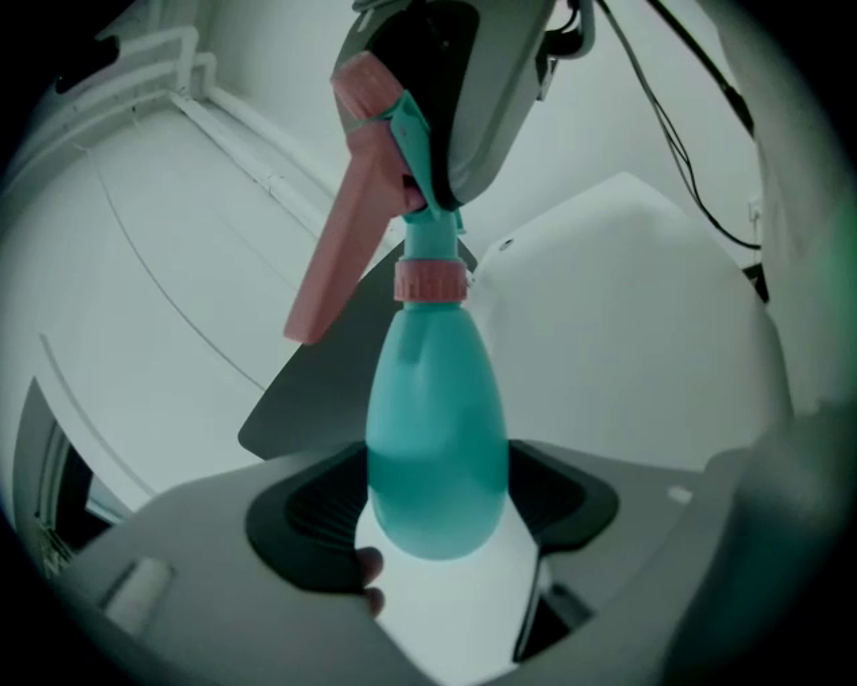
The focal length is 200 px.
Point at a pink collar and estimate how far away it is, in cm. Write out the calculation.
Position in the image: (430, 282)
Opposite edges: (394, 280), (468, 280)
Apparent size = 468 - 394 = 74 px
True size ≈ 2.7 cm
Depth = focal length · true size / apparent size = 200 · 2.7 / 74 = 7.3 cm
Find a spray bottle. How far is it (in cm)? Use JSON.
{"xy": [438, 441], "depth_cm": 6.4}
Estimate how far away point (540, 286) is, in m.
0.364
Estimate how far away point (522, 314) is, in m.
0.351
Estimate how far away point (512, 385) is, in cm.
26.8
